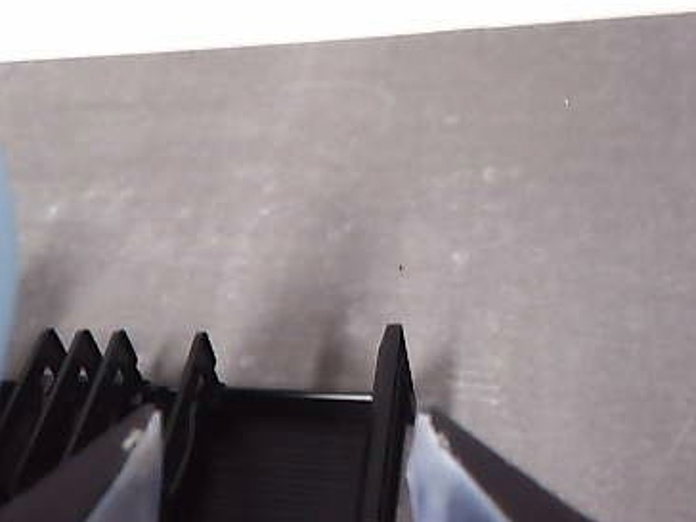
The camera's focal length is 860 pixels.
the spot at pixel (666, 442) distance to camera (centimetres)	47.2
depth reading for the spot at pixel (685, 488) (centimetres)	45.3
camera depth of the spot at pixel (111, 87) (centimetres)	79.8
the spot at pixel (360, 163) range from camera (centimetres)	66.7
